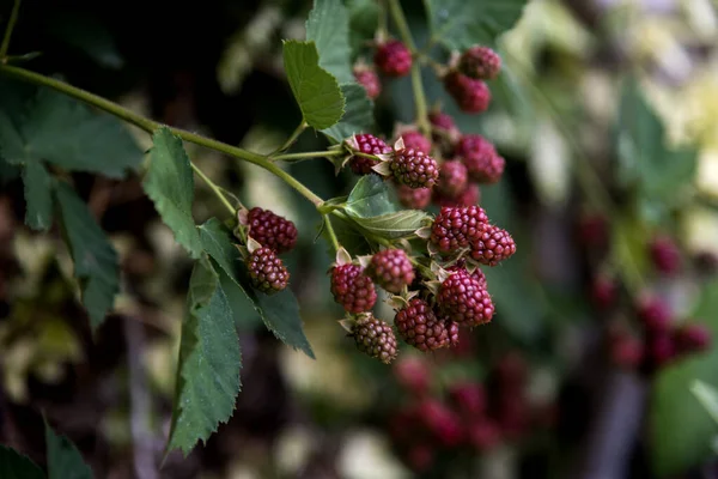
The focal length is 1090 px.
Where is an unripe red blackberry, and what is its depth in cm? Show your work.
Pixel: (457, 228)
Edge pixels: (431, 241), (485, 212)
Size in the image = √((485 - 431)² + (241 - 212)²) = 61 px
Real size ≈ 1.6 cm
Depth = focal length · real size / size in the image = 1090 · 1.6 / 61 = 28.6 cm
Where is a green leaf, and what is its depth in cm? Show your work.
Pixel: (204, 363)
Edge pixels: (187, 454), (208, 260)
Size in the image = √((208 - 187)² + (454 - 260)²) = 195 px
Real size ≈ 5.1 cm
Depth = focal length · real size / size in the image = 1090 · 5.1 / 195 = 28.5 cm
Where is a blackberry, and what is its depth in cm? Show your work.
Pixel: (421, 327)
Edge pixels: (401, 309), (446, 346)
Size in the image = √((446 - 401)² + (346 - 309)²) = 58 px
Real size ≈ 1.6 cm
Depth = focal length · real size / size in the image = 1090 · 1.6 / 58 = 30.1 cm
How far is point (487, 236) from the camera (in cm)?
29.6
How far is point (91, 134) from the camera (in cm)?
37.3
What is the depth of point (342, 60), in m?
0.341
